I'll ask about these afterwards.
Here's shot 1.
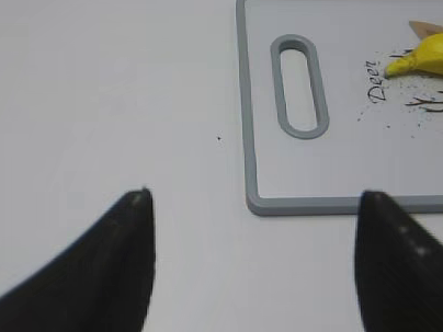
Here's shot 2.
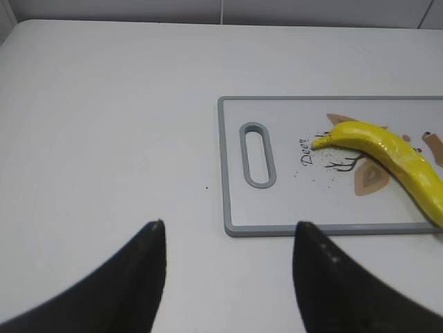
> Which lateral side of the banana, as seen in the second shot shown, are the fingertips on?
left
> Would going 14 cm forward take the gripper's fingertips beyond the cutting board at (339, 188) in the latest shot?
no
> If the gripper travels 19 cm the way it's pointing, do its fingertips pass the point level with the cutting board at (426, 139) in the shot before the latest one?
no
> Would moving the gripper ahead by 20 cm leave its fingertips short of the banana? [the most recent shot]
yes
